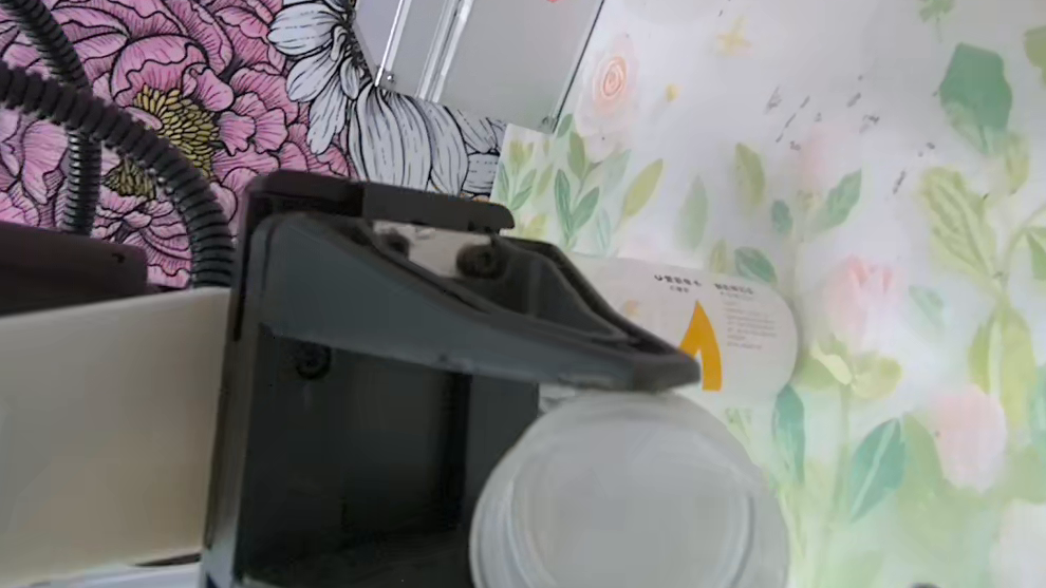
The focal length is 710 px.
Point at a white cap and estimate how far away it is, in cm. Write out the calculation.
Location: (629, 534)
Endpoints: (471, 540), (787, 546)
Size in pixels = sqrt((787 - 471)^2 + (546 - 540)^2) = 316 px
Actual size: about 4.4 cm
Distance from the camera = focal length * actual size / size in pixels = 710 * 4.4 / 316 = 9.9 cm
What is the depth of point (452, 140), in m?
0.771
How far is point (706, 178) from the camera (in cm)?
46.7
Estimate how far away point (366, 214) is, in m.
0.158
